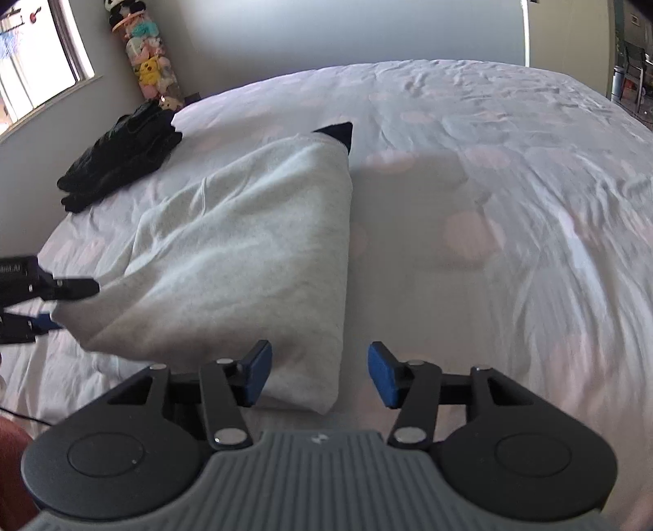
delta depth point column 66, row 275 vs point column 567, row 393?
265 millimeters
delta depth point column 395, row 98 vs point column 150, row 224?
278 millimeters
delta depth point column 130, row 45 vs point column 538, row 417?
1246 millimeters
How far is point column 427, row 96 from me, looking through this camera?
592 millimeters
